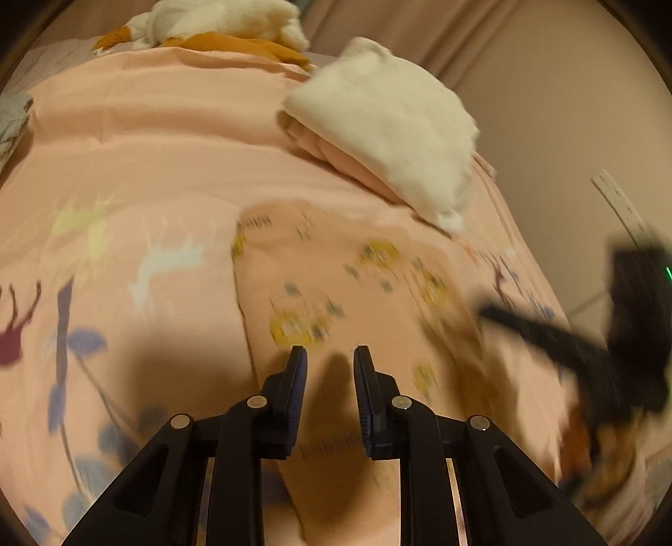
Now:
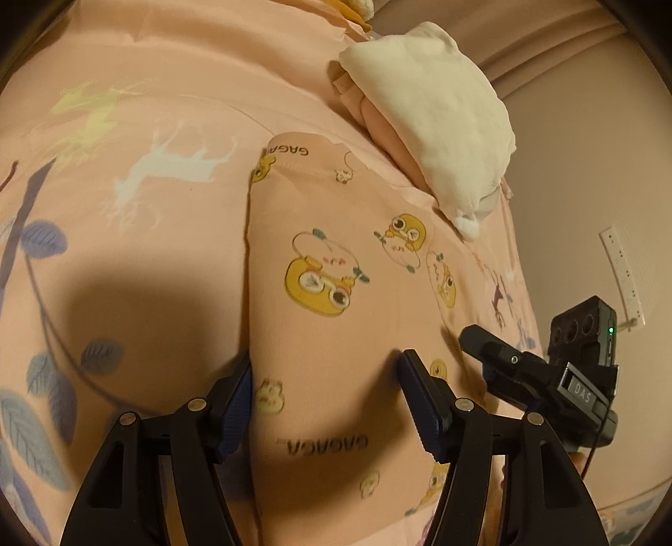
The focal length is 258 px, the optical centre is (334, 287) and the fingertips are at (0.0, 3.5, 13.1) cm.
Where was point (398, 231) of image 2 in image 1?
[368, 257]
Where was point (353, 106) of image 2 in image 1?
[311, 147]
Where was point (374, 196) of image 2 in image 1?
[338, 236]
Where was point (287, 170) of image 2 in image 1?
[257, 243]
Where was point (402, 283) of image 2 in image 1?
[377, 302]
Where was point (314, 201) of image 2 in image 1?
[284, 261]
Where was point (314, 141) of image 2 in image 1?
[274, 209]
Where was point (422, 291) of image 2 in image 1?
[401, 303]
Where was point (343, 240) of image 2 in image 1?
[311, 285]
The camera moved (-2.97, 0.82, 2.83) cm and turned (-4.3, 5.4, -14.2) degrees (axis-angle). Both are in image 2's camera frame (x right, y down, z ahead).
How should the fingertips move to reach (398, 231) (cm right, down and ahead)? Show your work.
Same point in image 1: (368, 257)
Lens distortion: small
Without the rotation = (368, 257) rotated by (4.3, -5.4, 14.2) degrees = (353, 244)
Parallax in x = 353 - 398 = -45 px
Pixels from centre = 353 - 334 = 19 px
Depth = (focal length × move right - pixels from centre × move ahead) / parallax = (258 × (-2.97) - 19 × 2.83) / (-45) = (-766.26 - 53.77) / (-45) = -820.03 / (-45) = 18.2 cm
Right of the camera ≈ 4.7 cm
Down from the camera ≈ -4.1 cm
Offset = (right, down, depth) - fingertips = (4.7, -4.1, 18.2) - (0.0, 3.5, 13.1) = (4.7, -7.6, 5.1) cm
Is that point where the fingertips would close? no
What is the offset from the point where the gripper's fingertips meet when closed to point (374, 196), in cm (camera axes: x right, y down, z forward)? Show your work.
Same point in image 1: (338, 236)
Lens distortion: small
Without the rotation = (338, 236) rotated by (4.3, -5.4, 14.2) degrees = (329, 215)
Parallax in x = 329 - 374 = -45 px
Pixels from centre = 329 - 334 = -5 px
Depth = (focal length × move right - pixels from centre × move ahead) / parallax = (258 × (-2.97) - (-5) × 2.83) / (-45) = (-766.26 - (-14.15)) / (-45) = -752.11 / (-45) = 16.7 cm
Right of the camera ≈ 2.7 cm
Down from the camera ≈ -6.2 cm
Offset = (right, down, depth) - fingertips = (2.7, -6.2, 16.7) - (0.0, 3.5, 13.1) = (2.7, -9.7, 3.6) cm
Is that point where the fingertips would close? no
